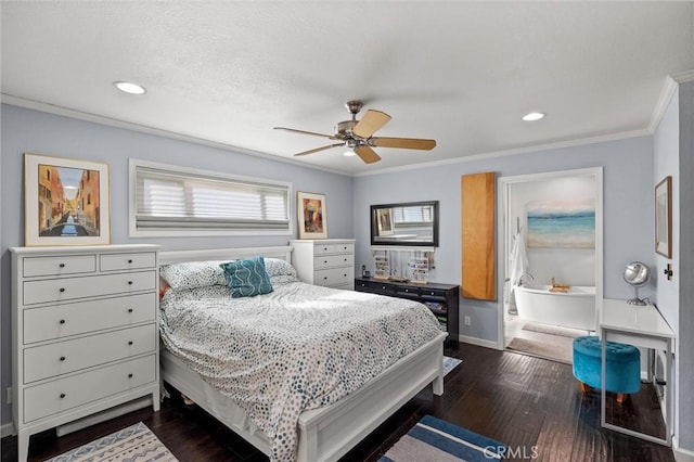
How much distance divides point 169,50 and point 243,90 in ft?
1.88

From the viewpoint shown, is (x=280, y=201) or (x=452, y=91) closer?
(x=452, y=91)

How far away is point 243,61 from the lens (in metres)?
1.92

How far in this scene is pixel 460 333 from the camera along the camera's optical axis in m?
4.47

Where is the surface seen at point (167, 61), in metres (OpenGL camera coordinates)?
(-1.04, 0.99, -1.92)

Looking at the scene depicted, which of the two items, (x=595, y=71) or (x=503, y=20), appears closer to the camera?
(x=503, y=20)

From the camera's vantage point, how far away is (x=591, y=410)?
2709 millimetres

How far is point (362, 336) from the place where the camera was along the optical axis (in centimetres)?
229

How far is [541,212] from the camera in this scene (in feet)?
18.8

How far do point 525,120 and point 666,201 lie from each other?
3.91 feet

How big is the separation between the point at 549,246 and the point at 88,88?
641 cm

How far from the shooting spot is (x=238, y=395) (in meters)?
2.10

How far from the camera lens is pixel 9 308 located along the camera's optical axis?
243 centimetres

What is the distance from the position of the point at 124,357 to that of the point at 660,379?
4.60 metres

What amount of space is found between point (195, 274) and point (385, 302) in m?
1.81

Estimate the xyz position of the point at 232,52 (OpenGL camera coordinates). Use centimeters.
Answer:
(-63, 99, -183)

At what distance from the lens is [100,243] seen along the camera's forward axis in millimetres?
2850

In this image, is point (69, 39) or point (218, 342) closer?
point (69, 39)

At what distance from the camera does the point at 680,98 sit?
2.11 m

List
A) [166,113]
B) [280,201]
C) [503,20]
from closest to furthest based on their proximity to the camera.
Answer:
[503,20] → [166,113] → [280,201]

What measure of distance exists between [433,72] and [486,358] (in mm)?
3243

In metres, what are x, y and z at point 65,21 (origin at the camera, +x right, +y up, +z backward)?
(-1.32, 0.99, -1.56)

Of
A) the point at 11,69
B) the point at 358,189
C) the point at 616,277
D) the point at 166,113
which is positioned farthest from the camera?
the point at 358,189
